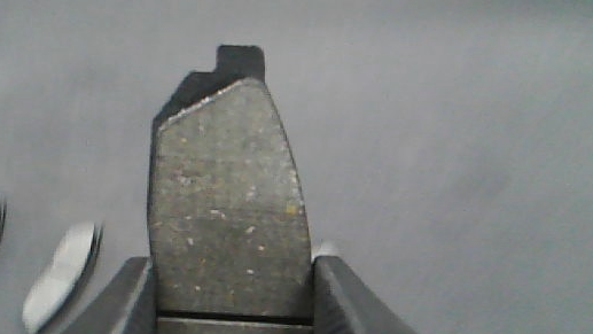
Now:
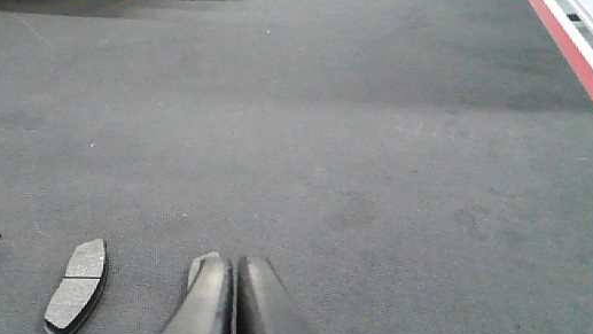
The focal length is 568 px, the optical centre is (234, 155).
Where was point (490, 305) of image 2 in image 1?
out of view
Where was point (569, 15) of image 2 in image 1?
out of view
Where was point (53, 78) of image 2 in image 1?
[119, 13]
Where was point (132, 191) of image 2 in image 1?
hidden
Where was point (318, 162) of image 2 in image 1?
[431, 107]
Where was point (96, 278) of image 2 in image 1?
hidden
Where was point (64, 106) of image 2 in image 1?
[137, 51]
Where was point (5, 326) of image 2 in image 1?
out of view
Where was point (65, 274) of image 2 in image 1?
hidden
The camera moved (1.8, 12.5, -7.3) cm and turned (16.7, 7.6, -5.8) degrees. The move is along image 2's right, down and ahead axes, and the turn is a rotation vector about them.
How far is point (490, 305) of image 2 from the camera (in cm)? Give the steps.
Match in image 1: out of view, so can't triangulate
Depth by eye ≈ 45.9 cm
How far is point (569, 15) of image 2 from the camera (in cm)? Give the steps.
Match in image 1: out of view, so can't triangulate
Depth by eye ≈ 97.7 cm
